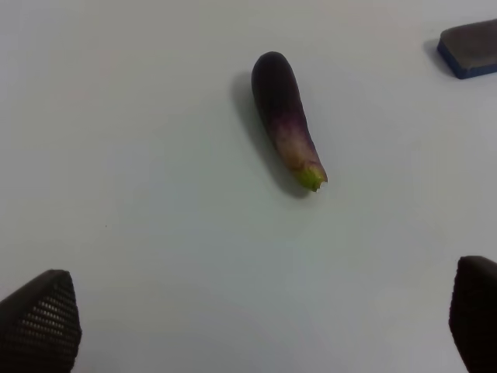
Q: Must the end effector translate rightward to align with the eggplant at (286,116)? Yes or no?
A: Yes
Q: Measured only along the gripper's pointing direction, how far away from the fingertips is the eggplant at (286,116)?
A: 30.7 centimeters
